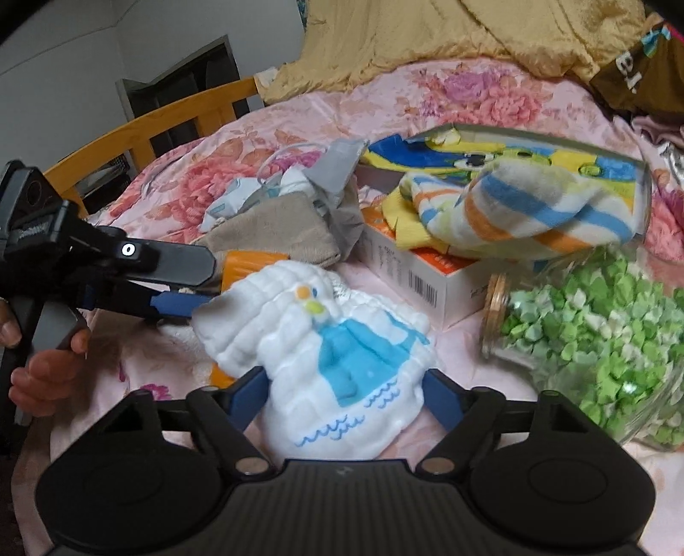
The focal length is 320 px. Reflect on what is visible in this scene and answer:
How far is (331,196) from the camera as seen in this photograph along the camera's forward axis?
0.694ft

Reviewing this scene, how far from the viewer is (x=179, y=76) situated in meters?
1.48

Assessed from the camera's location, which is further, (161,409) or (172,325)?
(172,325)

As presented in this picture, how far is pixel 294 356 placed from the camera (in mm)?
139

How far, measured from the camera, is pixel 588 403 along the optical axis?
0.336ft

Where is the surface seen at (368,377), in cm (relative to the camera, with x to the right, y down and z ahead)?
(1.0, 3.6, 14.2)

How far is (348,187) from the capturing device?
205 millimetres

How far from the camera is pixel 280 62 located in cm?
118.0

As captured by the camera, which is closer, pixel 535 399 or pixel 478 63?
pixel 535 399

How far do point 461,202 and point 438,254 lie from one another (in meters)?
0.04

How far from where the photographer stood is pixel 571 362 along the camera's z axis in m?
0.12

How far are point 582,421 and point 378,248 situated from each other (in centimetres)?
19.5

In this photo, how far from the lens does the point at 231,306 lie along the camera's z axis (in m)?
0.15

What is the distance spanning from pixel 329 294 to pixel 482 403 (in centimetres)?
10.2

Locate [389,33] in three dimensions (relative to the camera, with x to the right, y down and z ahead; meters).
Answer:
(0.121, -0.741, 0.655)

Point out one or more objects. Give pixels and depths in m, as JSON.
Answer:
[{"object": "white cloth", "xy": [325, 355], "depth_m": 0.143}, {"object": "sock", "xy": [539, 214], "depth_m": 0.132}, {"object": "jar", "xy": [599, 342], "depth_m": 0.115}, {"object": "bed", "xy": [492, 94], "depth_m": 0.517}, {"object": "box", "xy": [432, 278], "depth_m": 0.189}]

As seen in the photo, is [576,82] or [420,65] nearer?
[576,82]

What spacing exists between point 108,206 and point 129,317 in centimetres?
30.5
